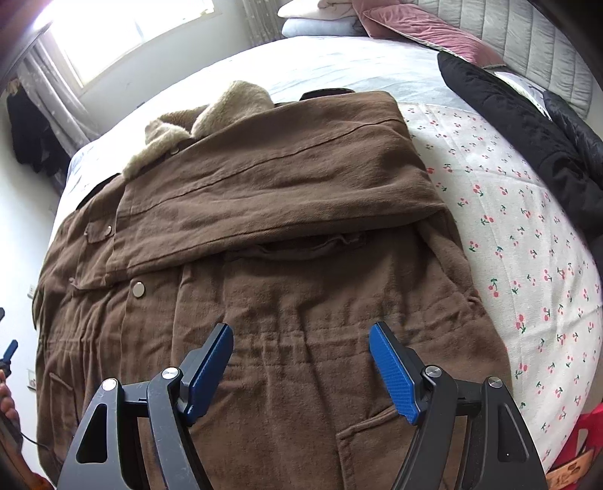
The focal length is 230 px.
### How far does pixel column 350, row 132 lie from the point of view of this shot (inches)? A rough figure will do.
Roughly 8 inches.

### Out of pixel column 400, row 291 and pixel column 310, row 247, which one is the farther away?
Pixel column 310, row 247 is further away.

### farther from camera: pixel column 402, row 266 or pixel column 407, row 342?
Pixel column 402, row 266 is the more distant one.

